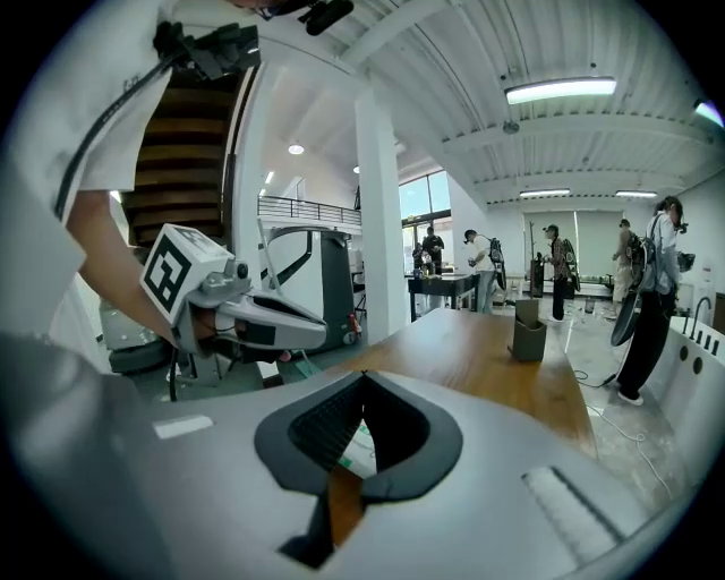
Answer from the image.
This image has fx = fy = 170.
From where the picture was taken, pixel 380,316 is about 1281 mm away.
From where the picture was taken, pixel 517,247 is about 4120 mm away.
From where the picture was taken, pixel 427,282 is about 1558 mm away.
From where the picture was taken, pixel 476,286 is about 1906 mm away.
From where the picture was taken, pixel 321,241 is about 1330 mm away.
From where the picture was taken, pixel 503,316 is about 712 mm away.
